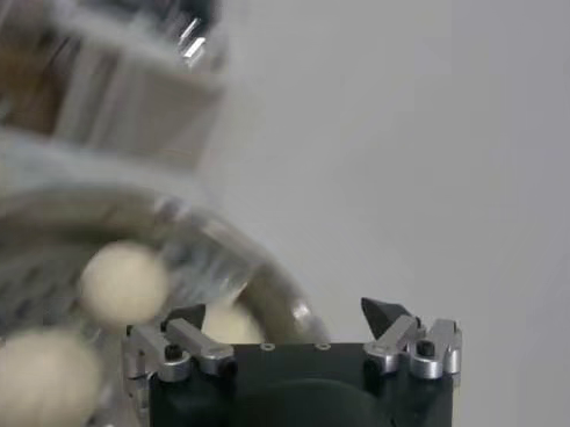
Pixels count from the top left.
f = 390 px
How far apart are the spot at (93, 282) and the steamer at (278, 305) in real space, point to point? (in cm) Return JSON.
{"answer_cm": 16.2}
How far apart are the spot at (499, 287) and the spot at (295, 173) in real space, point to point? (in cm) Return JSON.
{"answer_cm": 33.9}
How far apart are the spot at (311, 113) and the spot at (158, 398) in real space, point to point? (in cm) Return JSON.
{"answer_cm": 55.1}
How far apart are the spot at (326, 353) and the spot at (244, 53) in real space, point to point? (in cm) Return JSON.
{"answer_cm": 72.8}
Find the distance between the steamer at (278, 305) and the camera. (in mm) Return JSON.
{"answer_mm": 362}
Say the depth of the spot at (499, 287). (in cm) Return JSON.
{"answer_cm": 41.5}
